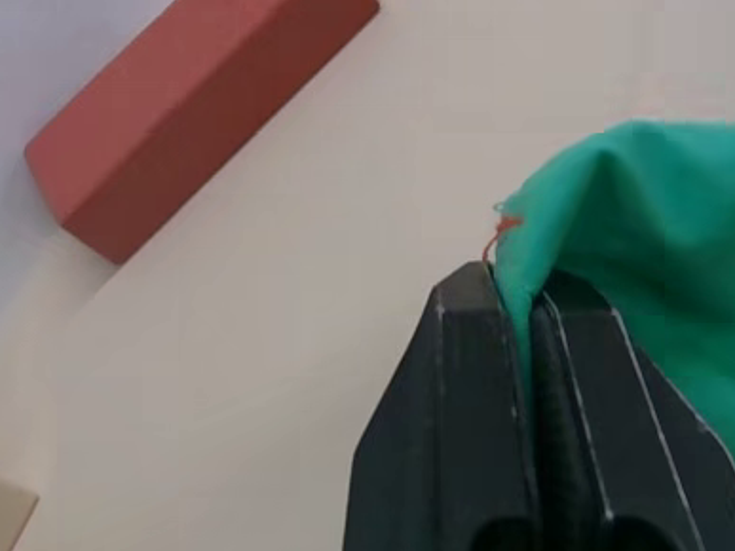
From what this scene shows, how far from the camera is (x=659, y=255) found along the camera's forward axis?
0.087 metres

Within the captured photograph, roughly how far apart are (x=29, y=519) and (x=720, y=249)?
0.403m

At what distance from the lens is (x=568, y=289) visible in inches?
3.07

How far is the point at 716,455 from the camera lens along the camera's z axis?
0.062 metres

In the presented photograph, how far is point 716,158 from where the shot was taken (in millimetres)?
81

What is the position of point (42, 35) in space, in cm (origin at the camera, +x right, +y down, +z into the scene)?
(-21.8, -16.2, 50.6)

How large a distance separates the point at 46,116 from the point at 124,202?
109 millimetres

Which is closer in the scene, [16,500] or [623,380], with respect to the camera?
[623,380]

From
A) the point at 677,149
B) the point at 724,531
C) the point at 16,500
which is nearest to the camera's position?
the point at 724,531

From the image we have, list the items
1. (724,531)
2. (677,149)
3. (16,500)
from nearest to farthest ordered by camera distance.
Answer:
(724,531) < (677,149) < (16,500)

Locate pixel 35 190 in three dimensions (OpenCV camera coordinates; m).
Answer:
(-0.220, -0.057, 0.507)

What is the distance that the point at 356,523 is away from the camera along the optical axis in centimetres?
6.2

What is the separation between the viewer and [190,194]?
47.2cm

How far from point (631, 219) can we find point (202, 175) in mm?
409

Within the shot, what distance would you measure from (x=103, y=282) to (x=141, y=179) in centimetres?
9.0

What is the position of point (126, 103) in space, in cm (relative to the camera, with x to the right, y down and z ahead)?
(-15.3, -11.0, 48.1)

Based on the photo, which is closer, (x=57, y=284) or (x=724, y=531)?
(x=724, y=531)

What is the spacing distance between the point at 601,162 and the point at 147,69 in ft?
1.529

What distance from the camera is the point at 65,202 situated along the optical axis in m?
0.453

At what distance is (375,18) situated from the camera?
0.466 metres

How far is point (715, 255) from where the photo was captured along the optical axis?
0.280ft

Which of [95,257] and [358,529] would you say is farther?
[95,257]

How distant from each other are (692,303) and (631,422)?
3.5 centimetres
